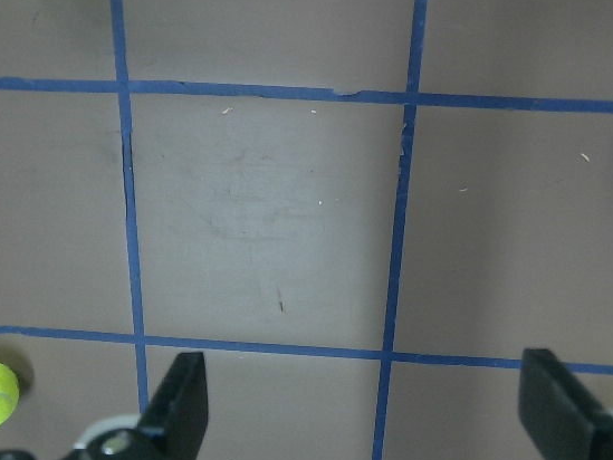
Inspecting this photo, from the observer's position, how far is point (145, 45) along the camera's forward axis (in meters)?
0.429

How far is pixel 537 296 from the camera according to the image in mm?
463

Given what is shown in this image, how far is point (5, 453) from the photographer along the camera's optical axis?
9.7 centimetres

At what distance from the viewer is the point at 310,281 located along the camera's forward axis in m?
0.478

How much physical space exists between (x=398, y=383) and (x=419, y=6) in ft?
1.107

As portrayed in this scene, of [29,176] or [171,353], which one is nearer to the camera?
[29,176]

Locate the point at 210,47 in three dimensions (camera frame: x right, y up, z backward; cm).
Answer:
(-7.7, 14.7, -42.5)

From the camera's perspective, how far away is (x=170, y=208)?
0.469m

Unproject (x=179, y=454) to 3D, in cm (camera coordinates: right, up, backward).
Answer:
(-2.8, -5.0, -11.7)

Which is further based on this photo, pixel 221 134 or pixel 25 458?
pixel 221 134

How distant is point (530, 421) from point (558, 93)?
1.148 ft

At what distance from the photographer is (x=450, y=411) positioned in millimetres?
506

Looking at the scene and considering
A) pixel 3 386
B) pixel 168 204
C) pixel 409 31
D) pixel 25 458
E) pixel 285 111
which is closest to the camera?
pixel 25 458

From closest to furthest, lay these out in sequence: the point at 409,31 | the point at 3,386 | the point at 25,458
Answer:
the point at 25,458, the point at 409,31, the point at 3,386

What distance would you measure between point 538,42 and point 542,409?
356mm

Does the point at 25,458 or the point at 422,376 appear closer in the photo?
the point at 25,458

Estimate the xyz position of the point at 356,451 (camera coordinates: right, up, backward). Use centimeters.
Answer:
(5.1, -22.6, -52.9)

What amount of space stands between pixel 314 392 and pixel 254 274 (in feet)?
0.444

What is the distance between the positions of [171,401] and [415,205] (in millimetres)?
359

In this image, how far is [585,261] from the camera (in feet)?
1.476

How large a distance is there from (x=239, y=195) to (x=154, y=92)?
110 mm

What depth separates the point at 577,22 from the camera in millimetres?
395

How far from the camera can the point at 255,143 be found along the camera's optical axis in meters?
0.445
